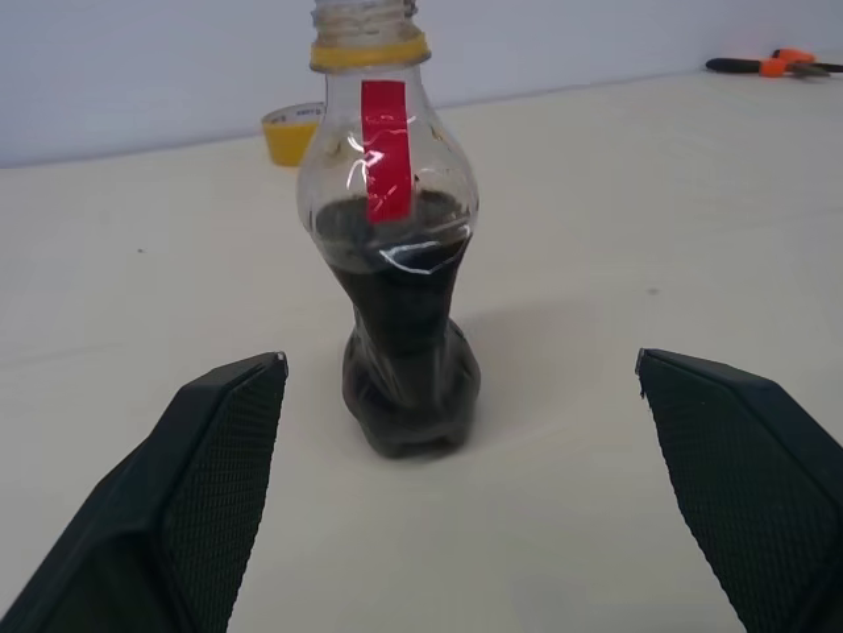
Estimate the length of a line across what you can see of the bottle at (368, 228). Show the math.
Real span: about 4.8 cm
Edges: (307, 229), (473, 227)
Span in pixels = sqrt((473 - 307)^2 + (229 - 227)^2) = 166 px
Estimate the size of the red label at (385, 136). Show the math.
Real span: about 3.8 cm
Edges: (382, 81), (391, 220)
Span in pixels = sqrt((391 - 382)^2 + (220 - 81)^2) = 139 px
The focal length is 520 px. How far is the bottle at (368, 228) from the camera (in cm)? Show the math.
Distance from the camera = focal length * real span / span in pixels = 520 * 4.8 / 166 = 15.0 cm
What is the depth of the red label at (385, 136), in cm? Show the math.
Distance from the camera = focal length * real span / span in pixels = 520 * 3.8 / 139 = 14.2 cm
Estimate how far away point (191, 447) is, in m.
0.065
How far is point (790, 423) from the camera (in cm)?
6.7
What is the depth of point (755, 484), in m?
0.069
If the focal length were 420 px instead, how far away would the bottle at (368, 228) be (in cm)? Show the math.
Distance from the camera = focal length * real span / span in pixels = 420 * 4.8 / 166 = 12.1 cm
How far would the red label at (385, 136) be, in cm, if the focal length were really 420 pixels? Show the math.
Distance from the camera = focal length * real span / span in pixels = 420 * 3.8 / 139 = 11.5 cm
